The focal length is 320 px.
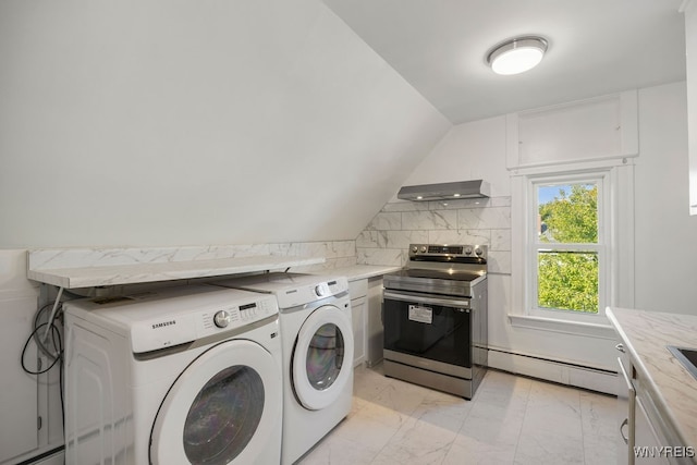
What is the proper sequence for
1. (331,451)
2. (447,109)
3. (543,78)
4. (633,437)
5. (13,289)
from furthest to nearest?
(447,109) > (543,78) > (331,451) > (13,289) > (633,437)

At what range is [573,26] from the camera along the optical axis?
1650 mm

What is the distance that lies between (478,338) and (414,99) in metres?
1.97

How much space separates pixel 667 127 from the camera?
2291 millimetres

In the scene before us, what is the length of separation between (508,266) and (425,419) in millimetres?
1505

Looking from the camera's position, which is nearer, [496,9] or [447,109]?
[496,9]

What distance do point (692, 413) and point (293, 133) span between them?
6.44ft

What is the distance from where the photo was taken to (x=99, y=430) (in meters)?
1.23

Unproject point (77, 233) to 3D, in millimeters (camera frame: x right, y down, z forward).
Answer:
(-1353, 5, 1603)

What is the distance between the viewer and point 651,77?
2.20 meters

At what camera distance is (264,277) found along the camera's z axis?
7.19 ft

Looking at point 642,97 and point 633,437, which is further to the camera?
point 642,97

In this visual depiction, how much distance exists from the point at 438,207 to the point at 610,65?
161cm

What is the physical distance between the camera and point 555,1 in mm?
1481

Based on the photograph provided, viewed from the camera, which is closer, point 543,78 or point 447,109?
point 543,78

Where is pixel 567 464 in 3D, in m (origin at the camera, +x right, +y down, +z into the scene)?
(1.18, 1.25, 1.72)

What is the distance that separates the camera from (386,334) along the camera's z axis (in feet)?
9.07

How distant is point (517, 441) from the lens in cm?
192

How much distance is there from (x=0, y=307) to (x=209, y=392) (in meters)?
1.00

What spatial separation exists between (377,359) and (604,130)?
2.71 m

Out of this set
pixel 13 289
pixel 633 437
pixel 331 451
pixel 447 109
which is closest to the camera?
pixel 633 437

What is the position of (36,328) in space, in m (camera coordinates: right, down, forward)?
(-1.42, 0.44, 1.46)

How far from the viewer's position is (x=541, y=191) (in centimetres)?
286
